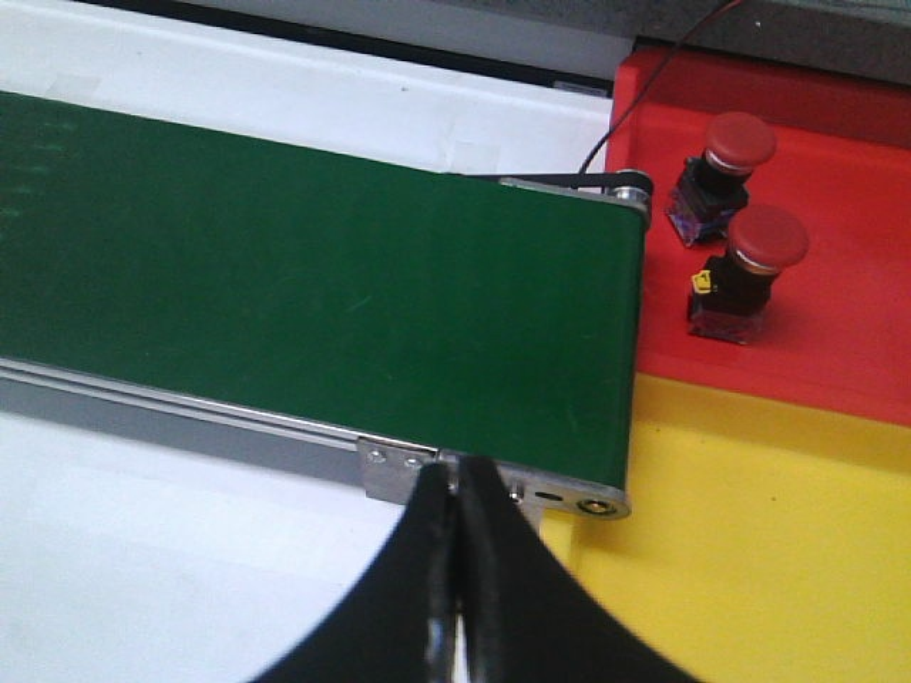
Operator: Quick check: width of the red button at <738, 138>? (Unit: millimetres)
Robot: I'd say 36mm.
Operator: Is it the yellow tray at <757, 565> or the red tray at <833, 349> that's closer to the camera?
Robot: I'd say the yellow tray.
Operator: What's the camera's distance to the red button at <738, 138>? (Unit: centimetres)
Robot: Around 37.5cm.
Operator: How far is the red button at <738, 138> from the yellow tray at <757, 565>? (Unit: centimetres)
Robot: About 21.7cm, straight-line.
